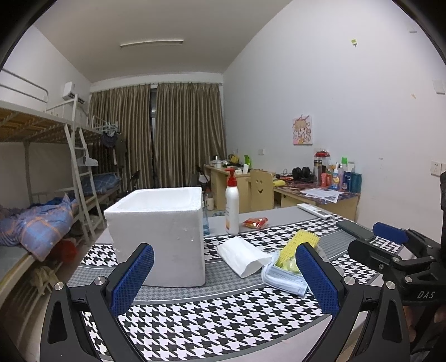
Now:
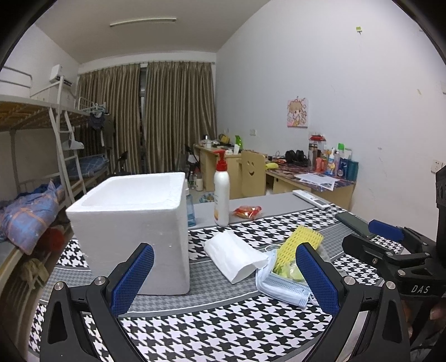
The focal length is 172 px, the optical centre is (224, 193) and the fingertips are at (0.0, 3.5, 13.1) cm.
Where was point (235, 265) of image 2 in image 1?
[243, 261]
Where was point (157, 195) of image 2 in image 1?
[180, 202]
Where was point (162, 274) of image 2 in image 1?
[183, 266]
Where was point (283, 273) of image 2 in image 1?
[284, 266]
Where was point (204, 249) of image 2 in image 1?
[217, 252]
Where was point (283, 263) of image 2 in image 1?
[285, 260]
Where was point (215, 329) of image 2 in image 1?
[227, 312]
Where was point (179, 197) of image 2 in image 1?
[199, 203]
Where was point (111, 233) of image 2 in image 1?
[143, 230]
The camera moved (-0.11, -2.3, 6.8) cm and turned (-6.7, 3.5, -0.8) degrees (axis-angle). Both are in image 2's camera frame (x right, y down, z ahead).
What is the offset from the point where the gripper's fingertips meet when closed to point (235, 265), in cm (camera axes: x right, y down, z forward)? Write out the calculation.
Match in image 1: (243, 261)
Lens distortion: small
With the camera's turn undone = (243, 261) rotated by (6.7, -3.5, 0.8) degrees = (231, 239)
Disparity in y = 239 − 265 = -26 px
Pixels from centre = 239 − 193 = 46 px
Depth = (focal length × move down − pixels from centre × move ahead) / disparity = (172 × (-2.3) − 46 × 6.8) / (-26) = (-395.6 − 312.8) / (-26) = -708.4 / (-26) = 27.2 cm
Right of the camera ≈ 1.9 cm
Down from the camera ≈ 12.1 cm
Offset = (right, down, depth) − fingertips = (1.9, 12.1, 27.2) − (0.0, 3.5, 13.1) = (1.9, 8.6, 14.1) cm
Between the fingers? no
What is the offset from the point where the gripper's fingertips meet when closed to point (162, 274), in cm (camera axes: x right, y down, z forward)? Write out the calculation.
Match in image 1: (183, 266)
Lens distortion: too large to triangulate
Depth ≈ 21.5 cm
Right of the camera ≈ -8.9 cm
Down from the camera ≈ 11.5 cm
Offset = (right, down, depth) − fingertips = (-8.9, 11.5, 21.5) − (0.0, 3.5, 13.1) = (-8.9, 8.0, 8.4) cm
Between the fingers? no
